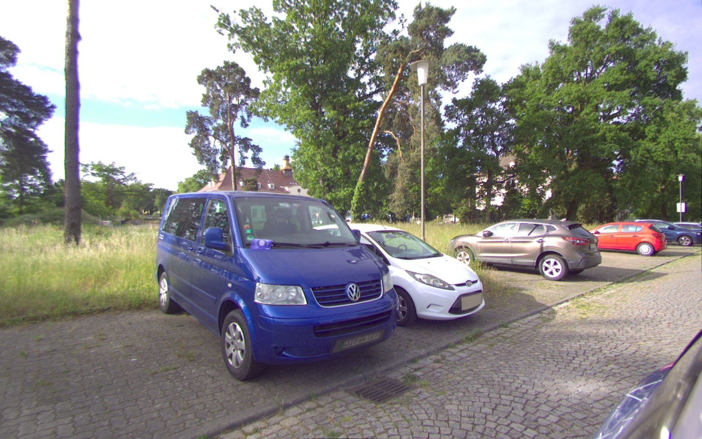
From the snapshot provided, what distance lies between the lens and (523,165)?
39300 mm

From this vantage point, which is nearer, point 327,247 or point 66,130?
point 327,247

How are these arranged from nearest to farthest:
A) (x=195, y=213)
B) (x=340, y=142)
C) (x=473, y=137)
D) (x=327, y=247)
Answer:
1. (x=327, y=247)
2. (x=195, y=213)
3. (x=340, y=142)
4. (x=473, y=137)

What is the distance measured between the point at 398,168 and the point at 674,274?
2453cm

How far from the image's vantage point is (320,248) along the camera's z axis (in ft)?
13.1

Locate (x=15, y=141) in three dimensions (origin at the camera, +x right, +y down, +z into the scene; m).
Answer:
(-32.11, -6.87, 35.27)

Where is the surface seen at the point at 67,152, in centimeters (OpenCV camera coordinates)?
(-996, -217, 1294)

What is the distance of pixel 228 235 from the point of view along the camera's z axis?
4.05 m

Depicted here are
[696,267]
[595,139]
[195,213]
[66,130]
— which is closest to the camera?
[195,213]

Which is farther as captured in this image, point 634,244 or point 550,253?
point 634,244

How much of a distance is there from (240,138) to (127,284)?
44.1 meters

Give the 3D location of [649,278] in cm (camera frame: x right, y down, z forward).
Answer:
(820, 164, 982)

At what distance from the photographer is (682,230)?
75.7 ft

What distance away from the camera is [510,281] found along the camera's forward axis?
9.34 metres

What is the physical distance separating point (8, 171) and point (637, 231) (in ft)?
159

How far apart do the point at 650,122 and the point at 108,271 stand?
52136 millimetres

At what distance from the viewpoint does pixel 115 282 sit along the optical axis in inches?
268

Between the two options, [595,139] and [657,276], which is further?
[595,139]

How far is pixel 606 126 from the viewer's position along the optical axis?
3956 cm

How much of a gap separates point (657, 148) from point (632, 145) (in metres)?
2.23

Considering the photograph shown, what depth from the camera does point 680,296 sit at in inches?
279

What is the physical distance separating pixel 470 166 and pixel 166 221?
40965mm

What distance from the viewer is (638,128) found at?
45577 millimetres
